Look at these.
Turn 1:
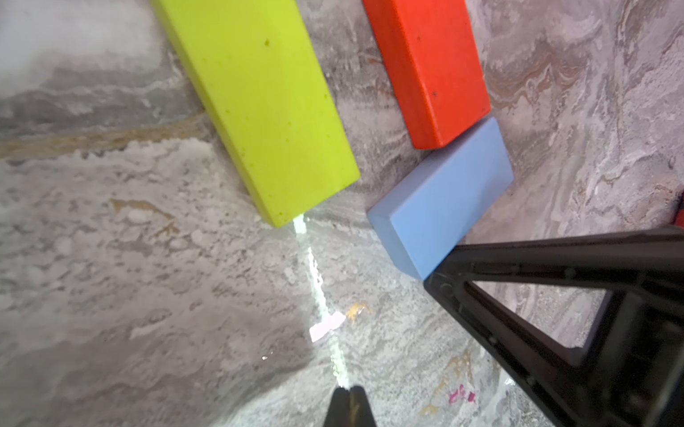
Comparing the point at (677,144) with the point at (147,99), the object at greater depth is the point at (677,144).
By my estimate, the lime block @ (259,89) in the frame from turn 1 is 0.076 m from the camera.
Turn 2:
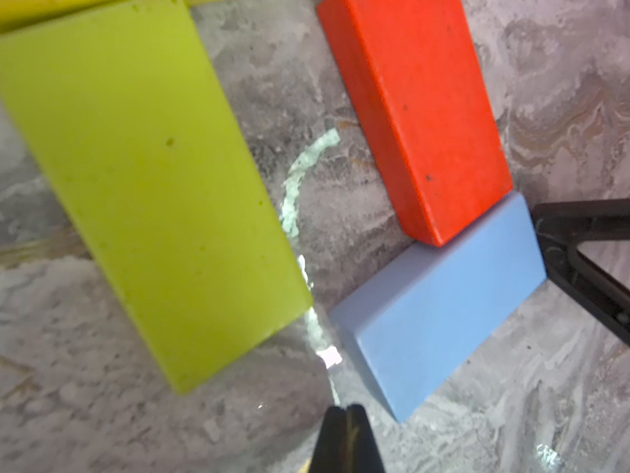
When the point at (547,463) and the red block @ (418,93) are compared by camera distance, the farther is the point at (547,463).
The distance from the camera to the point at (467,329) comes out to 0.099 m.
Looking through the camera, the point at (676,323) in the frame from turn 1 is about 0.071 m away.
